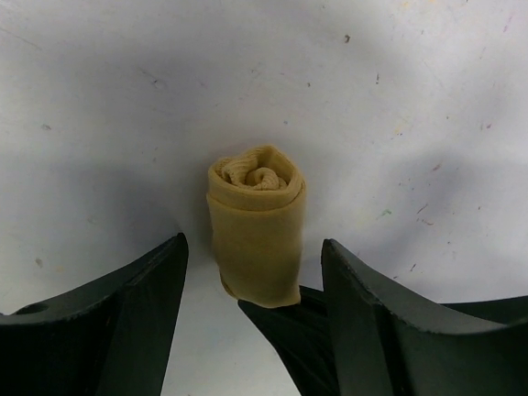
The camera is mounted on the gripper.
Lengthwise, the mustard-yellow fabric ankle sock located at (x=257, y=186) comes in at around 7 cm.
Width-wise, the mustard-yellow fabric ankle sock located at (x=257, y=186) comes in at 4 cm.
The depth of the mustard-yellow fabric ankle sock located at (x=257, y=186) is 13 cm.
